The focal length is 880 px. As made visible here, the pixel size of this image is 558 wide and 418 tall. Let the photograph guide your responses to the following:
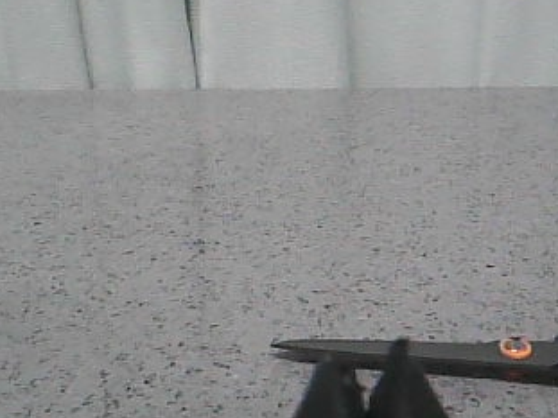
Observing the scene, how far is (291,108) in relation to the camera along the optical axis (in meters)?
0.57

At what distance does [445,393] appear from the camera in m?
0.28

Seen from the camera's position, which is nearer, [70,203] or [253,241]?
[253,241]

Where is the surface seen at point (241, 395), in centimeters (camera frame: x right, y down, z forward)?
(-1.2, 5.9, 28.6)

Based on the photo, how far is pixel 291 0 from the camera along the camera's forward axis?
585 mm

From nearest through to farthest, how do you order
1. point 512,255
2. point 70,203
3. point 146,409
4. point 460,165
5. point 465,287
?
point 146,409 < point 465,287 < point 512,255 < point 70,203 < point 460,165

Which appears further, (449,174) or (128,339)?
(449,174)

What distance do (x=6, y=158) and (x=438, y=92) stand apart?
276 millimetres

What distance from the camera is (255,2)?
0.59 meters

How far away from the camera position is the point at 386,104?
56.9cm

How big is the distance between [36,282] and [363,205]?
0.15 metres

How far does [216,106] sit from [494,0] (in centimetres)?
19.7

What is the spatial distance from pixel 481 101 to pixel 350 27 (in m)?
0.11

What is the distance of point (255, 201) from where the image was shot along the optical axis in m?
0.43

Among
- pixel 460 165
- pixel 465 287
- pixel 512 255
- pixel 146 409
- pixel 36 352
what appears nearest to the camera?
pixel 146 409

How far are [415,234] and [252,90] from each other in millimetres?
248

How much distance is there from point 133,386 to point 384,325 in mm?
90

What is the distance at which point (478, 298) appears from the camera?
0.34 m

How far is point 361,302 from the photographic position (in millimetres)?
337

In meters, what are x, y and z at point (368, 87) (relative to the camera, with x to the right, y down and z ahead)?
(0.065, -0.089, 0.639)

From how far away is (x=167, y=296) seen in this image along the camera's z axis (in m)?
0.35

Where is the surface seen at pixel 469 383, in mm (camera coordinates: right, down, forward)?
(62, 57, 286)

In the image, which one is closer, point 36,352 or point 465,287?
point 36,352
